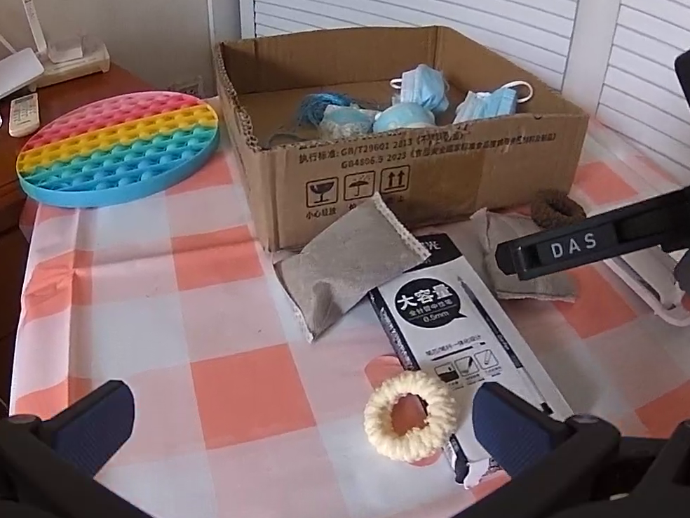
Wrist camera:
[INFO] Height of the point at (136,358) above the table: 0 inches
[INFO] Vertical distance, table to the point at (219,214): 0 inches
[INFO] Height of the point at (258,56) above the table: 2 inches
